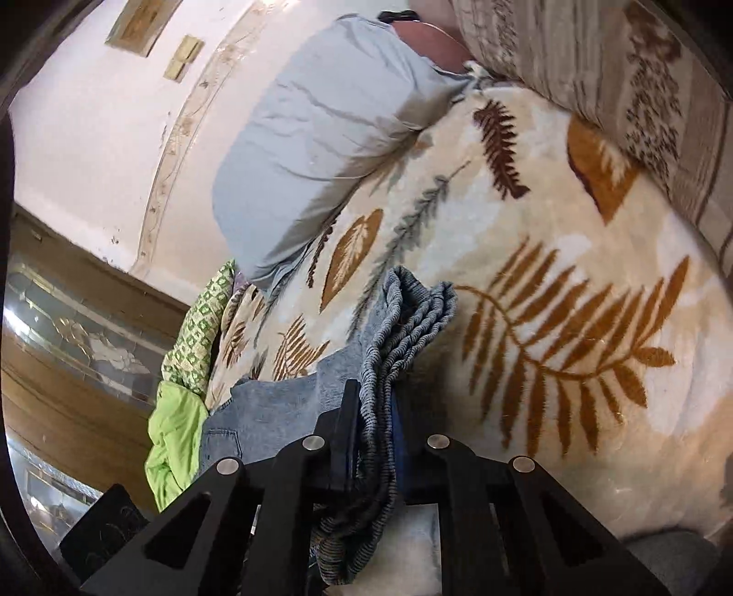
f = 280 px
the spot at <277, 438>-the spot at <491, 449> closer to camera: The spot at <491, 449>.
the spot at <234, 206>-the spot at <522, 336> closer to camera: The spot at <522, 336>.
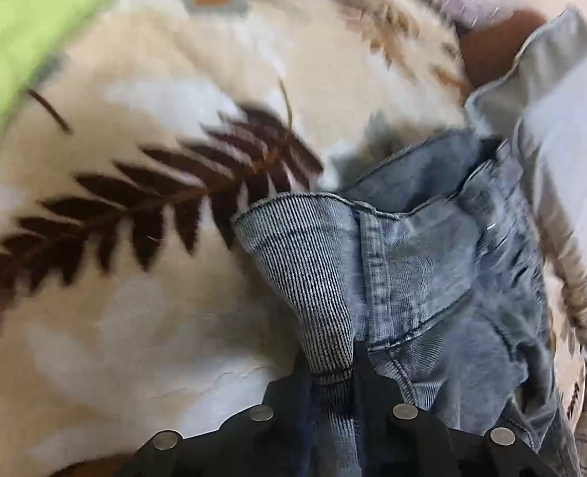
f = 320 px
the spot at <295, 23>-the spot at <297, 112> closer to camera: The spot at <297, 112>.
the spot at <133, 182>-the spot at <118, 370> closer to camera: The spot at <118, 370>.
